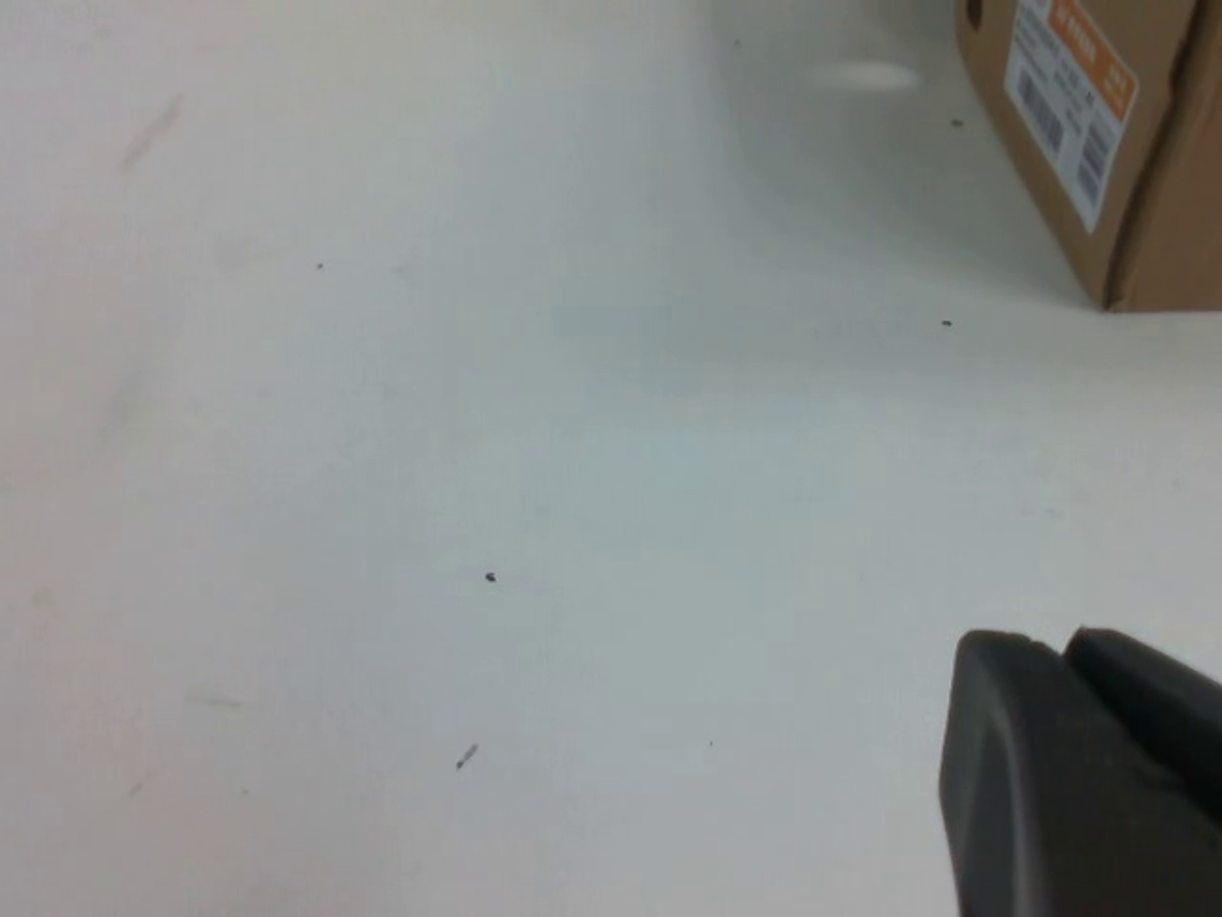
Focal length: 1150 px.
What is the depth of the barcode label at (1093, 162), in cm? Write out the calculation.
Physical span ≈ 2.0 cm
Edge pixels: (1086, 194), (1103, 127)
Apparent span = √((1103 − 1086)² + (194 − 127)²) = 69 px
Distance from the camera = focal length × physical span / apparent span = 1150 × 2.0 / 69 = 33.3 cm
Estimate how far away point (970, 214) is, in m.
0.406
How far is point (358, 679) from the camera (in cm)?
27.0
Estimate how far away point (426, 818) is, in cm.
24.3
